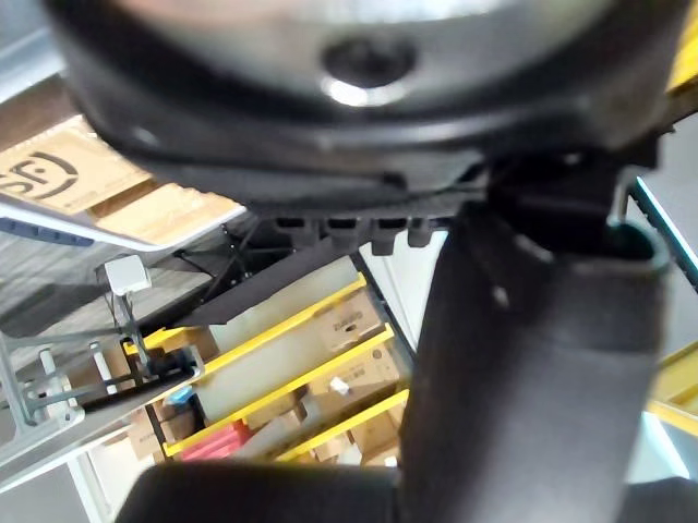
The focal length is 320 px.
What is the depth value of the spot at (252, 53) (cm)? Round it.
I'd estimate 4 centimetres.

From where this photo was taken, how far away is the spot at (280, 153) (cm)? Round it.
It's roughly 5 centimetres from the lens.

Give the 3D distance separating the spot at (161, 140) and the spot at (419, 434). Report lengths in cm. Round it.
Close to 7 centimetres.

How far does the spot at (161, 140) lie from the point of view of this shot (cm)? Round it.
Estimated at 5 centimetres.

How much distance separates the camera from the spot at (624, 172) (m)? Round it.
I'd estimate 0.05 metres.

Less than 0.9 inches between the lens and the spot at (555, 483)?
No.

